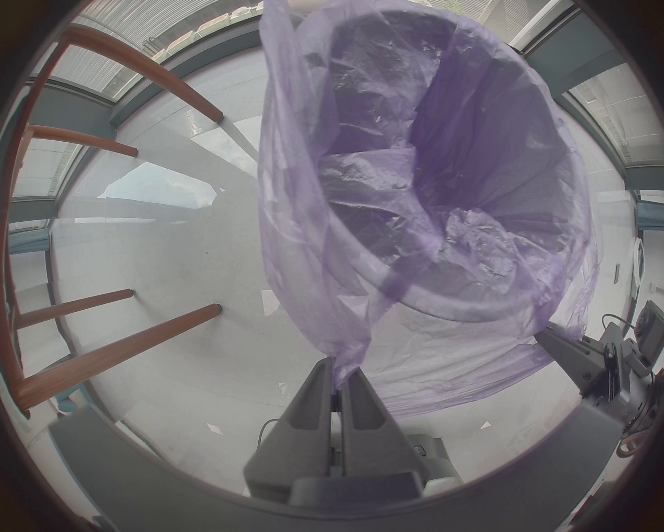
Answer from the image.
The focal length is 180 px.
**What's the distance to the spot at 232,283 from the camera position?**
Close to 33.3cm.

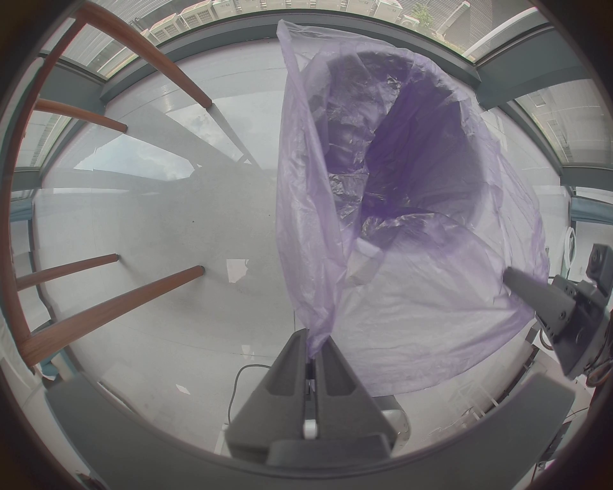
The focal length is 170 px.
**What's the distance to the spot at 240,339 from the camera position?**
Close to 41.4cm.

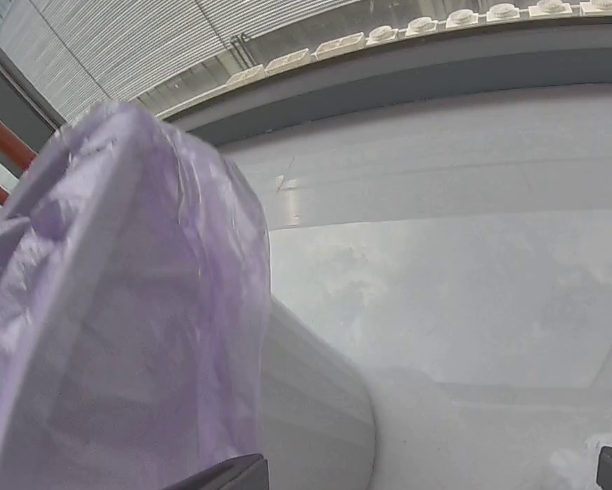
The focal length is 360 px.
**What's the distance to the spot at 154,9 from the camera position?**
Close to 57.8cm.

